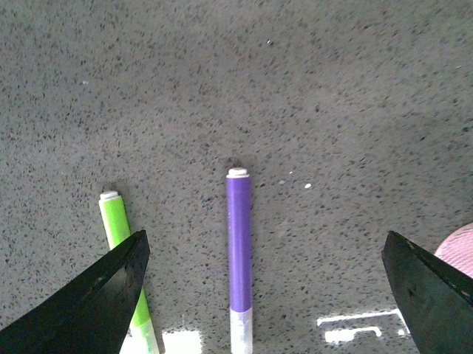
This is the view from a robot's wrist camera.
Q: What's the distance from the claw tips to the purple pen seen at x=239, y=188? Use a full sentence.
A: The purple pen sits 9.4 cm from the gripper's fingertips.
